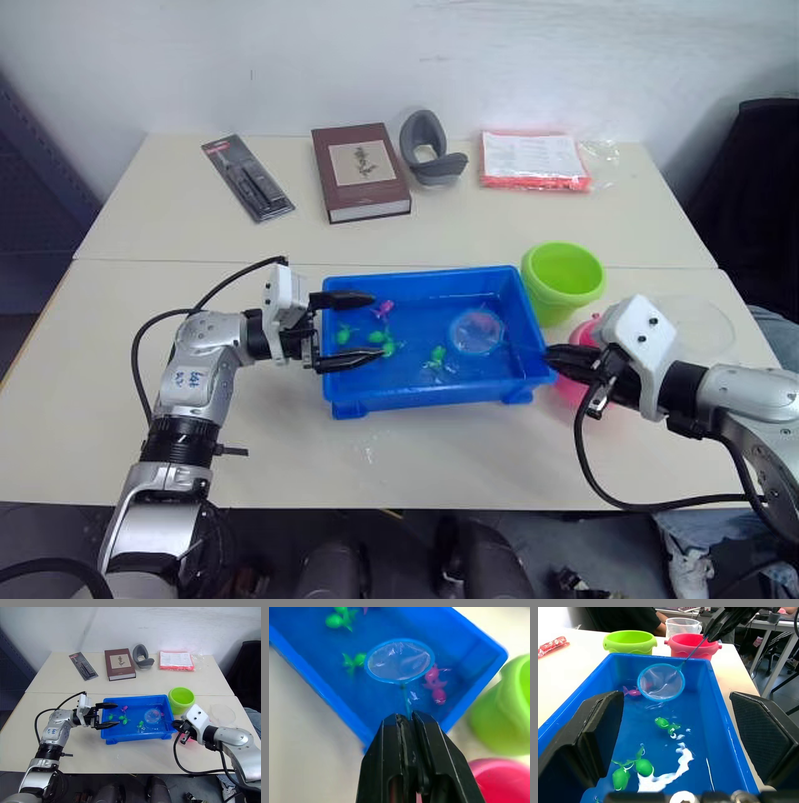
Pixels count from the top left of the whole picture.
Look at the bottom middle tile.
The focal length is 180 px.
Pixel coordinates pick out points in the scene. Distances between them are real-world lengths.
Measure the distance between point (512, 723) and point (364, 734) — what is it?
0.472ft

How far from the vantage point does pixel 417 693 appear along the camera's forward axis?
0.229 meters

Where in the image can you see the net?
(400,661)

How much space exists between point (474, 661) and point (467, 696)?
79mm

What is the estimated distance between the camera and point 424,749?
0.064 meters

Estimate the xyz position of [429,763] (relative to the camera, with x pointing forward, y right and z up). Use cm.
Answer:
(6.1, 1.0, -2.0)

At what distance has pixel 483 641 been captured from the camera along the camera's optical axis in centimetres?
21.7

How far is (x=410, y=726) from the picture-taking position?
76 mm

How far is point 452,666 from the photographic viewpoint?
252mm

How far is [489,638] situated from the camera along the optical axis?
21.5 cm

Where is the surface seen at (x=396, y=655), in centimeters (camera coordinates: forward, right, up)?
(19.4, -0.3, 5.5)

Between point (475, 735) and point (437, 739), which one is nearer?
point (437, 739)

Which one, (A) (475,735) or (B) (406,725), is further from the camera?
(A) (475,735)

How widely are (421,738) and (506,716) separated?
0.150 meters

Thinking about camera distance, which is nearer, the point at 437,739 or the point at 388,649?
the point at 437,739

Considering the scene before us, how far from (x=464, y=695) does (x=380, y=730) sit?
0.143m

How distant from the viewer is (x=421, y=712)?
84 millimetres

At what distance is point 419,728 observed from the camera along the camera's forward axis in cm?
7.3
